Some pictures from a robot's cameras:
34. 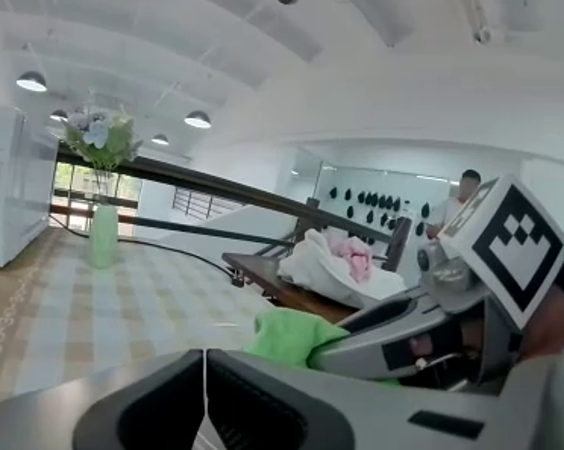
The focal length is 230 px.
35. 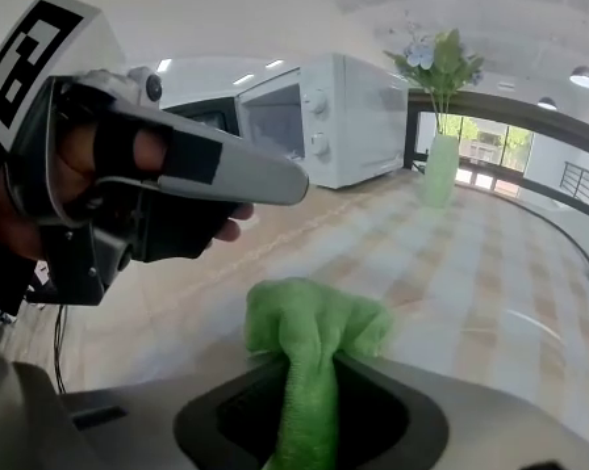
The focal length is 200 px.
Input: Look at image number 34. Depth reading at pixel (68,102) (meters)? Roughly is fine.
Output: 3.66 meters
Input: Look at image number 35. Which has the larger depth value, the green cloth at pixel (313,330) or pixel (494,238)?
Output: Pixel (494,238)
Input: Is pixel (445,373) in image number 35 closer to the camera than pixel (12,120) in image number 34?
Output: Yes
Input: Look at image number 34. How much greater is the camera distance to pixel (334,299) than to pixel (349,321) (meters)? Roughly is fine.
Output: 0.46 meters
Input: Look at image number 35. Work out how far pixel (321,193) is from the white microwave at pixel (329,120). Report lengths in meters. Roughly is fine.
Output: 0.14 meters
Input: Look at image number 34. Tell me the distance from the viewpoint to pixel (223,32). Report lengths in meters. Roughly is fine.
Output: 3.05 meters
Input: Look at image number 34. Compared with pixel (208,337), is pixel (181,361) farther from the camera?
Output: No
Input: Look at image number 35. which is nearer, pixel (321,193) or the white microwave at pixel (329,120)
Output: The white microwave at pixel (329,120)
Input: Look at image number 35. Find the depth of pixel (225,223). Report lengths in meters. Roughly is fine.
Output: 0.14 meters
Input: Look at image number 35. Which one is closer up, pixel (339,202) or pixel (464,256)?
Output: Pixel (464,256)
